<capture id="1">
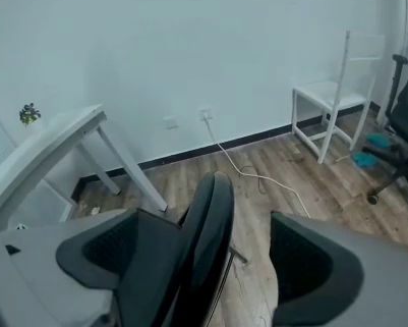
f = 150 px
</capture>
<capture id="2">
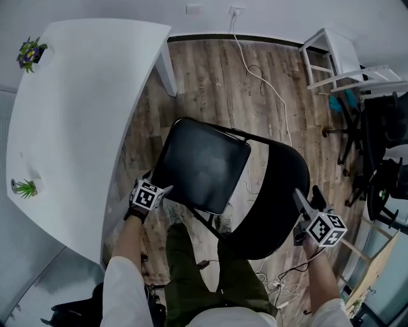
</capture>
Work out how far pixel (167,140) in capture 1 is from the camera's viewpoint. 46.2 in
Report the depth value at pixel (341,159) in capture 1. 37.0 in
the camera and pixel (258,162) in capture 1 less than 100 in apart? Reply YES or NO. YES
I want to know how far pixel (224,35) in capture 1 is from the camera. 27.8 in
